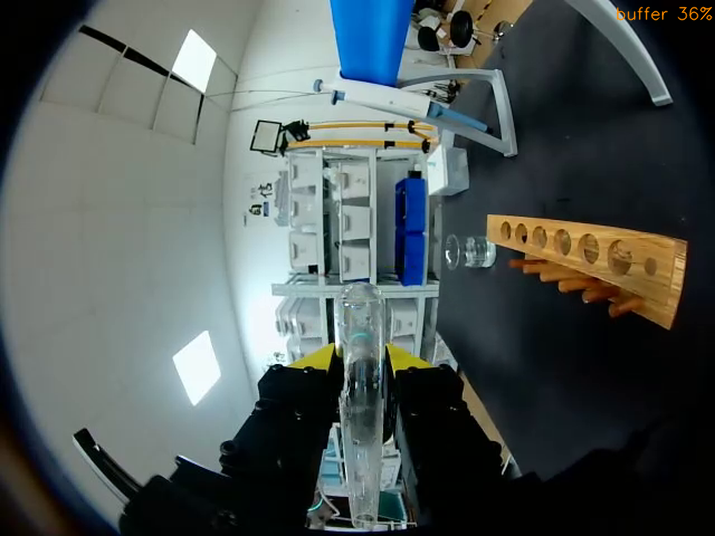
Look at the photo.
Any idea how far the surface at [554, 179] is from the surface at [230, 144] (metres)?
Around 2.96 m
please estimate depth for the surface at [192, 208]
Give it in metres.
Around 1.82 m
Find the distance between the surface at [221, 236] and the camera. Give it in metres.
Around 2.37 m
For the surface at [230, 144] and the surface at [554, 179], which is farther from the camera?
The surface at [230, 144]
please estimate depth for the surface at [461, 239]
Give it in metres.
Around 0.39 m
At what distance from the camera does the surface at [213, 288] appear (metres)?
Around 2.22 m
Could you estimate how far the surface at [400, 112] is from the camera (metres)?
Around 0.24 m
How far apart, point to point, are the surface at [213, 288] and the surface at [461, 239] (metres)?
Around 2.60 m
